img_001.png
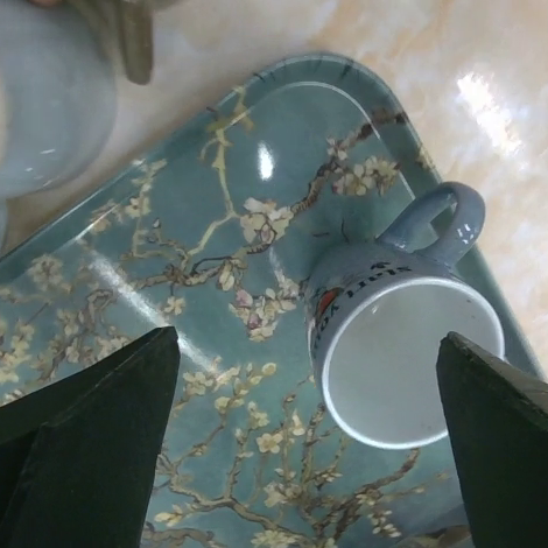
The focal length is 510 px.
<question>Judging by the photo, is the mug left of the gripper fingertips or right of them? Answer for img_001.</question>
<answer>right</answer>
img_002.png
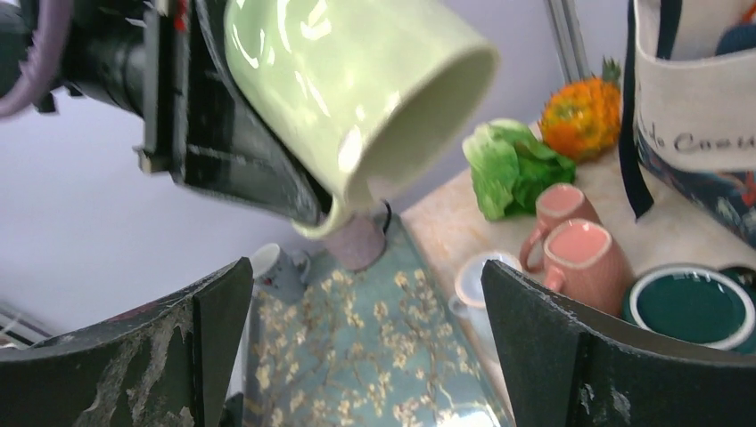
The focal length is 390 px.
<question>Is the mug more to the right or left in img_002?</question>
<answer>right</answer>
